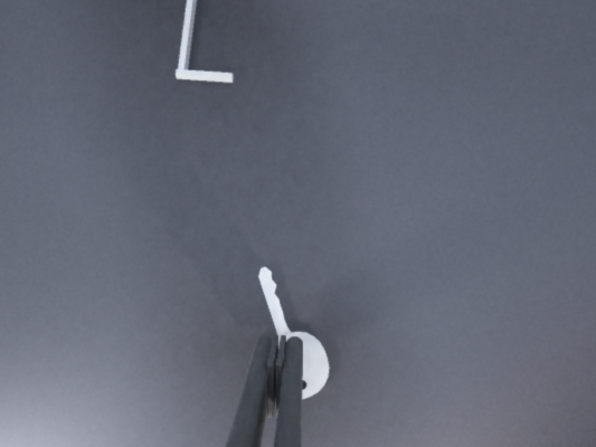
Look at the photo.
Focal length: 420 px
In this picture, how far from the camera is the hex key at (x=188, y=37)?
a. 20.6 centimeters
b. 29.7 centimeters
a. 20.6 centimeters

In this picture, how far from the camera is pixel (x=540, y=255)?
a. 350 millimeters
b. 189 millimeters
b. 189 millimeters

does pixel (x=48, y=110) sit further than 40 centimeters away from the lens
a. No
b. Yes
a. No

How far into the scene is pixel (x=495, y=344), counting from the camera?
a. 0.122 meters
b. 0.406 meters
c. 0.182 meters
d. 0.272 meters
c. 0.182 meters

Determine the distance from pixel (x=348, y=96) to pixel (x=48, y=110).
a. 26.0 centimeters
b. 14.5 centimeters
b. 14.5 centimeters

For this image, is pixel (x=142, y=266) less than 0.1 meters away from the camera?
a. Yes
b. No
b. No

